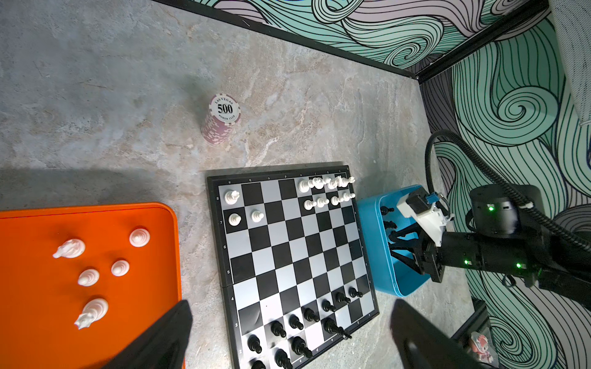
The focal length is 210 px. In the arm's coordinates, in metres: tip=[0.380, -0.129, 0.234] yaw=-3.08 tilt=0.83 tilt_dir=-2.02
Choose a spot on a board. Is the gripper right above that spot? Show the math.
Board: at (292, 259)
Spot straight below the gripper: (210, 265)
Gap right in the picture ≈ 0.122 m
Gap up in the picture ≈ 0.005 m
Picture right, in the arm's axes = (cos(yaw), sin(yaw)) = (cos(-3.08), sin(-3.08)) = (-0.998, -0.062)
Picture up, in the arm's axes = (-sin(yaw), cos(yaw)) = (0.062, -0.998)
Move = gap right × picture right + gap up × picture up = 0.122 × (-0.998, -0.062) + 0.005 × (0.062, -0.998) = (-0.121, -0.013) m
Target = tip + move = (0.380, -0.129) + (-0.121, -0.013) = (0.259, -0.142) m
Distance to move = √((-0.121)² + (-0.013)²) = 0.122 m
Lined up (within 0.02 m)? 0.122 ≥ 0.02, so no
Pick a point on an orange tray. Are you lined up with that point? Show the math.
Orange tray: at (50, 339)
Spot straight below the gripper: (210, 265)
Gap right in the picture ≈ -0.145 m
Gap up in the picture ≈ -0.056 m
Picture right, in the arm's axes = (cos(yaw), sin(yaw)) = (cos(-3.08), sin(-3.08)) = (-0.998, -0.062)
Picture up, in the arm's axes = (-sin(yaw), cos(yaw)) = (0.062, -0.998)
Move = gap right × picture right + gap up × picture up = -0.145 × (-0.998, -0.062) + (-0.056) × (0.062, -0.998) = (0.141, 0.065) m
Target = tip + move = (0.380, -0.129) + (0.141, 0.065) = (0.521, -0.064) m
Distance to move = √(0.141² + 0.065²) = 0.155 m
Lined up (within 0.02 m)? 0.155 ≥ 0.02, so no
